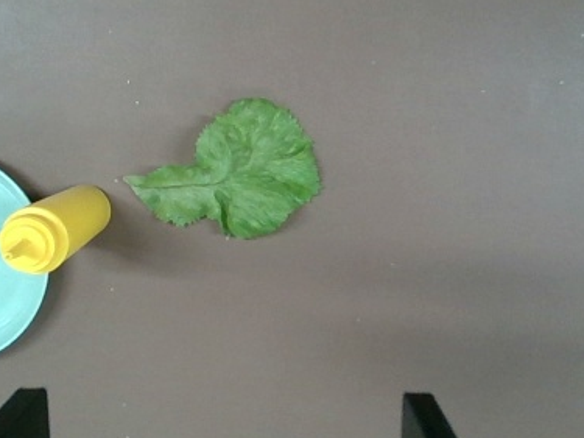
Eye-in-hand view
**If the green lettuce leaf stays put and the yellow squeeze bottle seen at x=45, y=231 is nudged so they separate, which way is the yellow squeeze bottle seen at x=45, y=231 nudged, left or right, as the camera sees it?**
left

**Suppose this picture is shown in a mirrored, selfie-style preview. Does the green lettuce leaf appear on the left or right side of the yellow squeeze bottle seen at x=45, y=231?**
left

